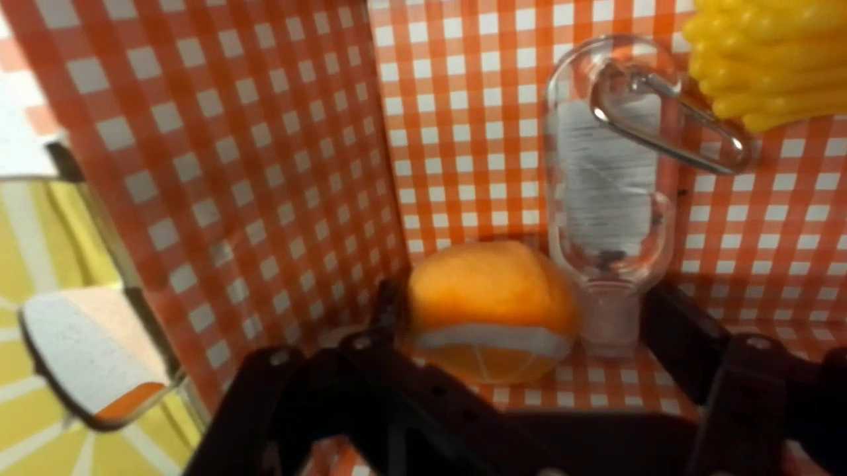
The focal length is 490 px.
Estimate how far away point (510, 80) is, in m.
0.149
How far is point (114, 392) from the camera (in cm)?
10.7
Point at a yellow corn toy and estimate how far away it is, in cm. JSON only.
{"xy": [771, 63], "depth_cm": 11.0}
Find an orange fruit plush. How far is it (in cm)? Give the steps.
Location: (490, 290)
Endpoints: (410, 322), (578, 304)
Apparent size = sqrt((578 - 410)^2 + (322 - 304)^2) = 169 px
Physical size: about 5.5 cm
Distance = focal length * physical size / apparent size = 490 * 5.5 / 169 = 15.9 cm
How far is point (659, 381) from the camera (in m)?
0.159
